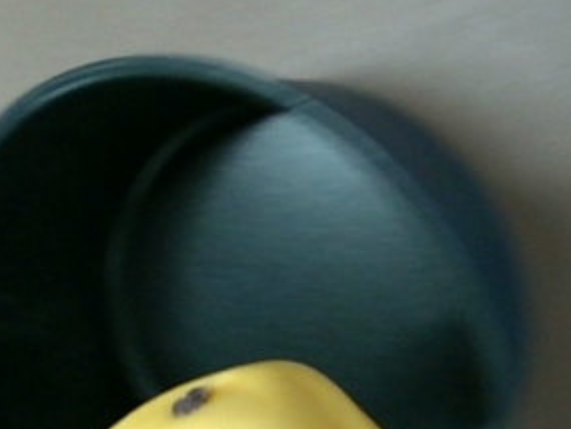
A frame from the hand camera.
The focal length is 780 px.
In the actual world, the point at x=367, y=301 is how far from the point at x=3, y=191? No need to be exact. Approximately 12 cm
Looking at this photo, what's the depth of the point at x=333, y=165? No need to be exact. Approximately 25 cm
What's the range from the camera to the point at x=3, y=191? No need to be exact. Approximately 23 cm
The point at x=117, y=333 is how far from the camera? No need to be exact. Approximately 29 cm
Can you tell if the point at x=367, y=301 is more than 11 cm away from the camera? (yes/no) Yes
